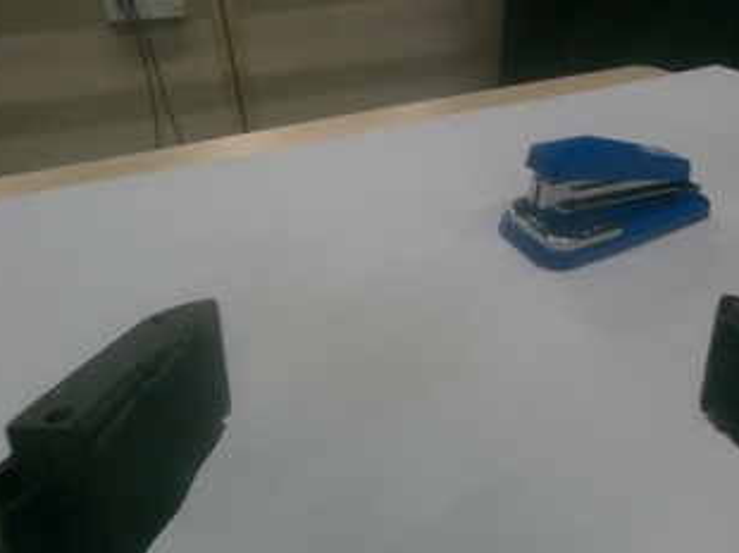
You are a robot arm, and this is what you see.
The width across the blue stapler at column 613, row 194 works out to 67 mm.
